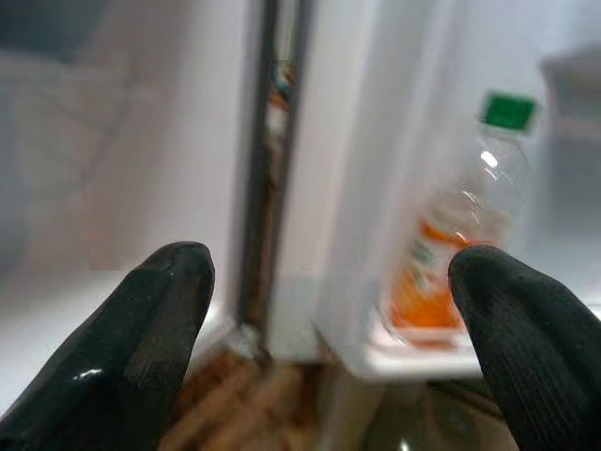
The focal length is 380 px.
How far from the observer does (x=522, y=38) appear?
236 millimetres

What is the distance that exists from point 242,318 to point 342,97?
0.214 metres

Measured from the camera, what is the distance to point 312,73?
0.759ft

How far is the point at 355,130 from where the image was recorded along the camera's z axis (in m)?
0.230

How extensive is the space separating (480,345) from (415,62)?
0.160 metres

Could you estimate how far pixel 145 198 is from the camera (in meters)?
0.342

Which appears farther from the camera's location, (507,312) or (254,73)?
(254,73)

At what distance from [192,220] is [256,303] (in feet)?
0.295

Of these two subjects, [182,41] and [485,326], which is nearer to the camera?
[485,326]

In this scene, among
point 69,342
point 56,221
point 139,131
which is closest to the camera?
point 69,342

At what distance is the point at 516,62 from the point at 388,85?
3.88 inches

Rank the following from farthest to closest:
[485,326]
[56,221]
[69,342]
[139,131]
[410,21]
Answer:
[56,221]
[139,131]
[410,21]
[485,326]
[69,342]

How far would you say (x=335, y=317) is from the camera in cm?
27.0

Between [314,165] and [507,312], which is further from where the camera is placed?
[314,165]

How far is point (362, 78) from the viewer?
0.218 metres

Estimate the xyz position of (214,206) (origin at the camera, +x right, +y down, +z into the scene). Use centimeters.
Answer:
(-7.0, -1.5, 30.4)

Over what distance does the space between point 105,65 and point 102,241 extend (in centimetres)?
17.0

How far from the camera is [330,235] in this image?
26.3cm

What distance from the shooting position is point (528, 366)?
6.9 centimetres

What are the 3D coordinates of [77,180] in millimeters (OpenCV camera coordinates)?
(-221, -44, 373)

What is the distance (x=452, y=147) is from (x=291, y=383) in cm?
23.5

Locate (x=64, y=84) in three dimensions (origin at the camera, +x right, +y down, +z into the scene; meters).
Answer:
(-0.209, -0.124, 0.332)

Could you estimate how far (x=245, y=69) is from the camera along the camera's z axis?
0.253 meters
